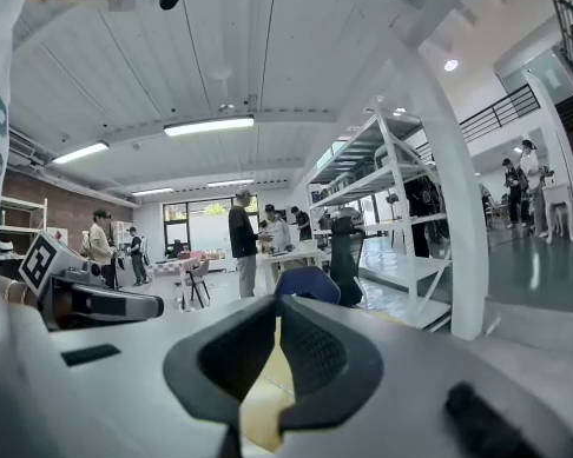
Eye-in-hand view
(1) distance from the spot at pixel (376, 305) to the spot at pixel (171, 151) in metres? No need to be exact.
Solution: 4.2
(2) need distance the spot at pixel (415, 118) to the spot at pixel (153, 280)
Give it in metres. No need to be exact.
Solution: 3.9
(3) Distance from camera to the spot at pixel (277, 87): does it exceed 1 metre? Write 1 for yes and 0 for no.
Solution: 1
(4) If you measured from the camera, how much farther would the spot at pixel (333, 266) be than the spot at pixel (393, 273) in metres? No need to be exact.
Solution: 0.5
(5) If I'm looking through this camera, how far away is the spot at pixel (153, 280) in metres? No need to be exact.
Solution: 2.4
(6) I'm trying to figure out if the spot at pixel (415, 118) or the spot at pixel (171, 151) is closer to the camera. Which?
Solution: spot at pixel (415, 118)
